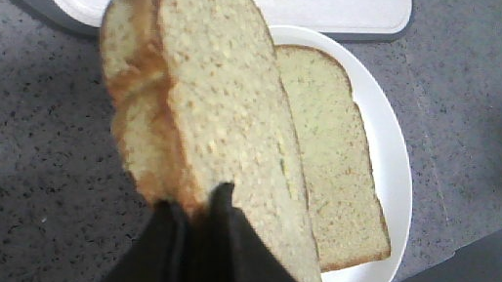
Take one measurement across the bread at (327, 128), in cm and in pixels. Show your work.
Actual size: about 14.0 cm
Edge pixels: (310, 48), (357, 264)
Size in pixels = sqrt((357 - 310)^2 + (264 - 48)^2) = 221 px
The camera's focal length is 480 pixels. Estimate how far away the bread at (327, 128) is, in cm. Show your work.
Depth = focal length * actual size / size in pixels = 480 * 14.0 / 221 = 30.4 cm
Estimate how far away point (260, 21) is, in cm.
16.6
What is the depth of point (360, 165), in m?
0.317
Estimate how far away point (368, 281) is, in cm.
31.1
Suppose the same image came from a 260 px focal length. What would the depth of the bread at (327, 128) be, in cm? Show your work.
Depth = focal length * actual size / size in pixels = 260 * 14.0 / 221 = 16.5 cm
